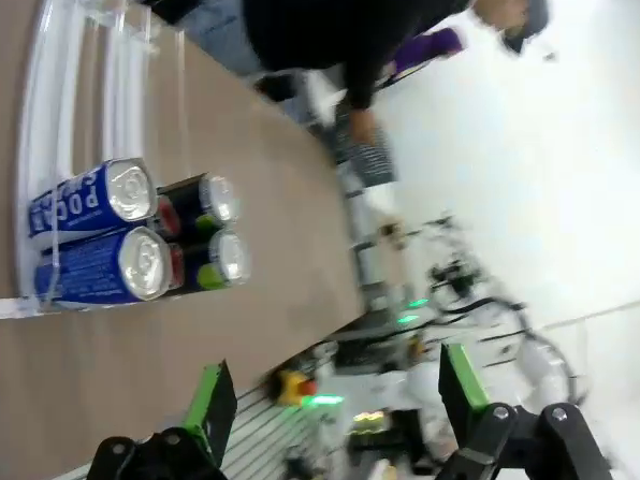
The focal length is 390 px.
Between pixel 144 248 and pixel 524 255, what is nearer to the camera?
pixel 144 248

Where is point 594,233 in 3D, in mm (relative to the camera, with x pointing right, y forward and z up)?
(2880, 3380, 90)

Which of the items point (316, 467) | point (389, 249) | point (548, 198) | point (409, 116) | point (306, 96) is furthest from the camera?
point (409, 116)

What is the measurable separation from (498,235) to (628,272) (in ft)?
5.12

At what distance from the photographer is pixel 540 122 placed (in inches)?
140.74

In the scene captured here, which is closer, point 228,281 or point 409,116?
point 228,281

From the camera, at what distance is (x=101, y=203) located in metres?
0.24

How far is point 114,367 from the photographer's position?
13.99 inches

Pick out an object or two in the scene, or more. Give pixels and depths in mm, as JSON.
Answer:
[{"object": "blue cans", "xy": [115, 197], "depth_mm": 240}, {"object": "dark cans", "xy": [209, 203], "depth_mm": 344}, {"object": "dispenser", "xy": [61, 82], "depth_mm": 337}]

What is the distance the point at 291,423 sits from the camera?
94.0 centimetres

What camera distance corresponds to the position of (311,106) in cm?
141.5

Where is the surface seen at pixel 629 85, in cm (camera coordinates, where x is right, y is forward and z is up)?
(342.3, 308.0, 175.8)

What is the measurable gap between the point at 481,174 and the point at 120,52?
3.97 meters

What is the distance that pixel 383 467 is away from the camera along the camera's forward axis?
120.7cm

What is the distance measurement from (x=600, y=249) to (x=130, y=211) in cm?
436.9

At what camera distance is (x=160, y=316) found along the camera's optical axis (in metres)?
0.44

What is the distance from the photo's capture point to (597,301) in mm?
3352

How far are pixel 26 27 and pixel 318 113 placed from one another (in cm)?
120.6
